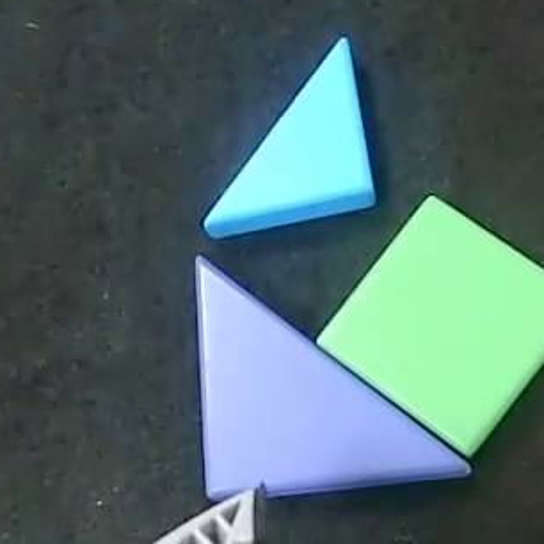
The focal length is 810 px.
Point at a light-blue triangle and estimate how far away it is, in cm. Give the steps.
Position in the image: (304, 152)
Endpoints: (269, 130), (370, 206)
Size in the image = √((370 - 269)² + (206 - 130)²) = 126 px
True size ≈ 2.5 cm
Distance = focal length × true size / size in the image = 810 × 2.5 / 126 = 16.1 cm
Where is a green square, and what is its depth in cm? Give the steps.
Position in the image: (452, 326)
Endpoints: (375, 263), (529, 380)
Size in the image = √((529 - 375)² + (380 - 263)²) = 193 px
True size ≈ 3.4 cm
Distance = focal length × true size / size in the image = 810 × 3.4 / 193 = 14.3 cm
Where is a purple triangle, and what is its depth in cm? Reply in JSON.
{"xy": [281, 413], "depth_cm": 14.2}
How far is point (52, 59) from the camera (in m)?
0.18
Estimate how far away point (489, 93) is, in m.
0.16
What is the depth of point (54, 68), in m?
0.18
